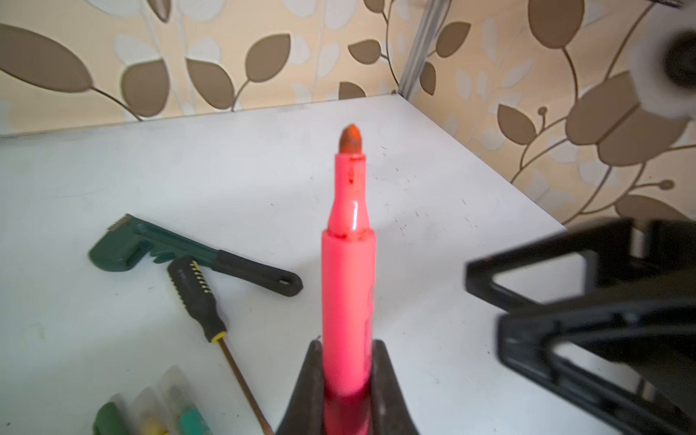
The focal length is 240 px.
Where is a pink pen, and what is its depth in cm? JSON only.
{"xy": [349, 240], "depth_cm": 5.9}
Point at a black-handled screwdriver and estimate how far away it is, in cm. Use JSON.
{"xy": [194, 290], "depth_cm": 24.1}
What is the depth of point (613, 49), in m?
0.418
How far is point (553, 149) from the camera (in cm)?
52.3
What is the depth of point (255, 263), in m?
0.285
